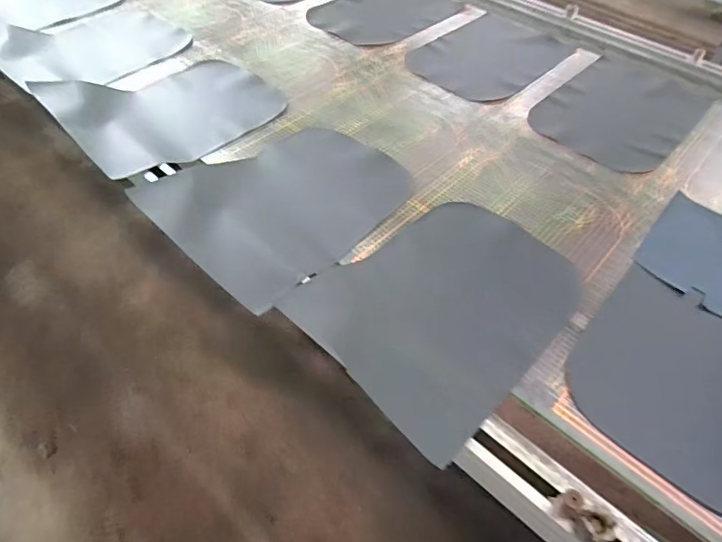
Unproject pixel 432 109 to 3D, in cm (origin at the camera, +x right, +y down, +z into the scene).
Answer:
(16.8, -37.5, 106.4)

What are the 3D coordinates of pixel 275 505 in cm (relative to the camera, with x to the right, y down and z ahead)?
(-23.0, 63.8, 122.1)

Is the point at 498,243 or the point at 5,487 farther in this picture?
the point at 5,487

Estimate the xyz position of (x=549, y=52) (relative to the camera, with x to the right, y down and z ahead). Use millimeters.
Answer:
(523, -603, 1254)

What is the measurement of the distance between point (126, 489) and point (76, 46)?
112.0 centimetres

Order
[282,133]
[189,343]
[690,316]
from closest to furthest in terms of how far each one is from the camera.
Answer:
[690,316]
[282,133]
[189,343]

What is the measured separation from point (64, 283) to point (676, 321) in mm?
1705

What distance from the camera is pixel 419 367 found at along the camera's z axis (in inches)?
24.03

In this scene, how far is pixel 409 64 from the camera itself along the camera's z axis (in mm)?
1179

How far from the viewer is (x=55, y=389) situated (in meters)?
1.35

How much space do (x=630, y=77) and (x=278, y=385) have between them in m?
1.28

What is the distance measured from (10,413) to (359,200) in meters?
1.20

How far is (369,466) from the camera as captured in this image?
1.25m

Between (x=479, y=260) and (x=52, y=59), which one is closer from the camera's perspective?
(x=479, y=260)

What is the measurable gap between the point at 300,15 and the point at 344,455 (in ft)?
4.14

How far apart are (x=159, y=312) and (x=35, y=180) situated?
0.80m

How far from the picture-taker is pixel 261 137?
986 mm

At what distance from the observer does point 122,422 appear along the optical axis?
1288mm

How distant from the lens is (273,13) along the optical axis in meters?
1.34

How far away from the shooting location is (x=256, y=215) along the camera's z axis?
0.80 meters

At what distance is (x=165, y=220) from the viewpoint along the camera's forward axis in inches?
28.64

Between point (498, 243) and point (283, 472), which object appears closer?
point (498, 243)

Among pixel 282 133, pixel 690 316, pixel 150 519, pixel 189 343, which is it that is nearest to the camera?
pixel 690 316
